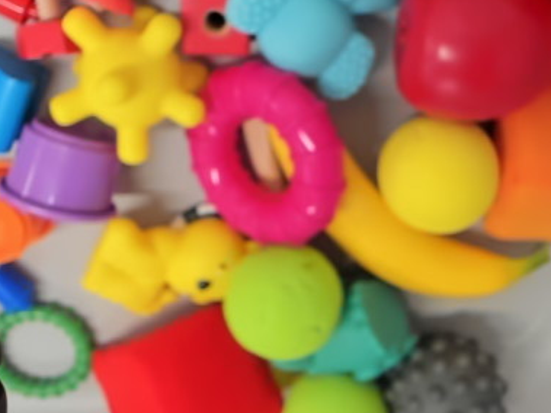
### which is nearer, the grey spiky ball near (445, 393) or the yellow spiky toy near (128, 80)
Looking at the grey spiky ball near (445, 393) and the yellow spiky toy near (128, 80), what sits nearer the lens is the yellow spiky toy.

### which is nearer, the yellow ball near (438, 175) or the red cube near (183, 389)
Looking at the yellow ball near (438, 175) and the red cube near (183, 389), what sits nearer the lens is the yellow ball.

### which is nearer, the yellow banana near (426, 250) or the surface at (516, 342)
Looking at the yellow banana near (426, 250) and the surface at (516, 342), what sits nearer the lens is the yellow banana near (426, 250).

### which is nearer, the surface at (185, 198) or the surface at (265, 93)
Looking at the surface at (185, 198) and the surface at (265, 93), what sits nearer the lens is the surface at (265, 93).

### which is nearer, the red apple near (477, 35) or the surface at (460, 233)
Looking at the red apple near (477, 35) and the surface at (460, 233), what sits nearer the lens is the red apple near (477, 35).

### Kindly provide the distance between the grey spiky ball near (445, 393) and the yellow ball near (438, 175).
A straight line from the grey spiky ball near (445, 393) to the yellow ball near (438, 175) would be 12.6 cm long.

### How much depth separates the surface at (124, 32) from the surface at (368, 381)?
Relative to the surface at (124, 32), the surface at (368, 381) is further back by 7.5 cm.

### Looking at this photo, what's the depth of the surface at (394, 2)?
The surface at (394, 2) has a depth from the camera of 35.7 cm.

